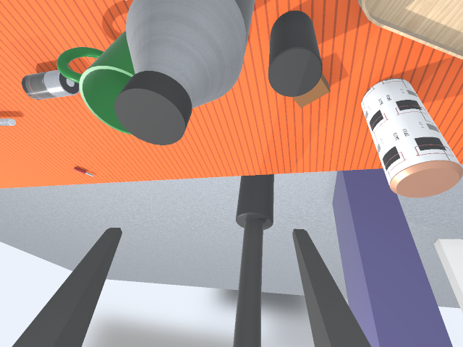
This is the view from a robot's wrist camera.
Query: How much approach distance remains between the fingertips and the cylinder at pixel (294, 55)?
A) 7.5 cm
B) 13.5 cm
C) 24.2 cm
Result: B
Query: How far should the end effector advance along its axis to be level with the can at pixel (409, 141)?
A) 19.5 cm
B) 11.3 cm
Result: B
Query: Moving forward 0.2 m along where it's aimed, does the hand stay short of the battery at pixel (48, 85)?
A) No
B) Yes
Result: B
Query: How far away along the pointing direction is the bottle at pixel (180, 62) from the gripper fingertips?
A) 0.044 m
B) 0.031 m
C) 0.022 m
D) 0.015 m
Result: A
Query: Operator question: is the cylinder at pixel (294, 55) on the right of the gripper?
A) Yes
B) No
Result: A
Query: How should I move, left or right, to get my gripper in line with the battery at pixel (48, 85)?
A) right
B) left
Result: B
